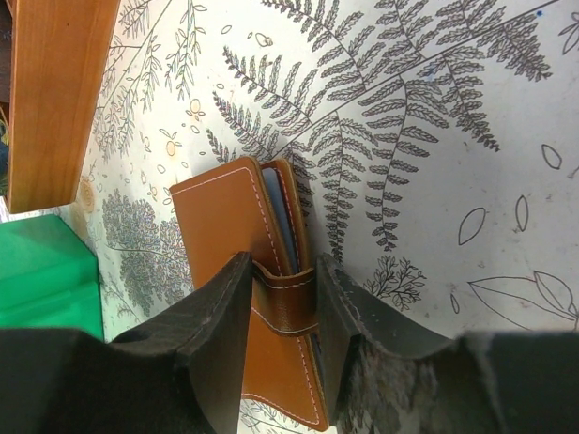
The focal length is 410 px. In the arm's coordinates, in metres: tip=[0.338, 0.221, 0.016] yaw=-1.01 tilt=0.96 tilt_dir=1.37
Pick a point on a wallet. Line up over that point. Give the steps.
Wallet: at (236, 204)
Going straight down, the gripper lands at: (283, 263)
Gap right in the picture ≈ -0.020 m
Gap up in the picture ≈ 0.021 m
Picture right, in the arm's axes = (cos(yaw), sin(yaw)) = (cos(-1.01), sin(-1.01)) = (0.532, -0.847)
Picture up, in the arm's axes = (-sin(yaw), cos(yaw)) = (0.847, 0.532)
Move = gap right × picture right + gap up × picture up = -0.020 × (0.532, -0.847) + 0.021 × (0.847, 0.532) = (0.007, 0.028) m
Goal = tip + move = (0.338, 0.221) + (0.007, 0.028) = (0.345, 0.249) m
Distance to move = √(0.007² + 0.028²) = 0.029 m
Lined up to begin with (within 0.02 m)? 0.029 ≥ 0.02, so no
